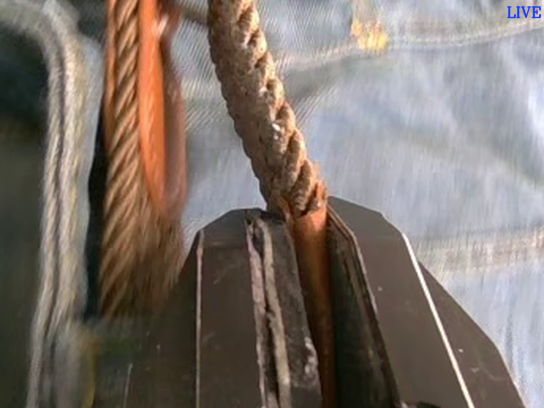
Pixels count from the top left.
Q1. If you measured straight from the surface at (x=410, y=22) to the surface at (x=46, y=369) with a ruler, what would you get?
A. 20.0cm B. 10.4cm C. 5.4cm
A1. A

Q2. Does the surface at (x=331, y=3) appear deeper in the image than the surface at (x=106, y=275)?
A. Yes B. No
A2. A

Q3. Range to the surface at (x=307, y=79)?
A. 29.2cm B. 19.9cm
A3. B

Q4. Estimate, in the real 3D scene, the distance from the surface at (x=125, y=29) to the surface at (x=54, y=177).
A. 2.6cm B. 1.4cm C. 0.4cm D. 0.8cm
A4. A

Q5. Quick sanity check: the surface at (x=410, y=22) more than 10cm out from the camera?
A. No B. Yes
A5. B

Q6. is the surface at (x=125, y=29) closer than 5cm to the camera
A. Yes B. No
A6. B

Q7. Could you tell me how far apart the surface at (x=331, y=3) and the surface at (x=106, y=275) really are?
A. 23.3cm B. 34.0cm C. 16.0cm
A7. C

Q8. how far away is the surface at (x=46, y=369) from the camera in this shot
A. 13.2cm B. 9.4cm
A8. B

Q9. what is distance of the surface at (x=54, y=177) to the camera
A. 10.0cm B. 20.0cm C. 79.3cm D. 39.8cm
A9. A

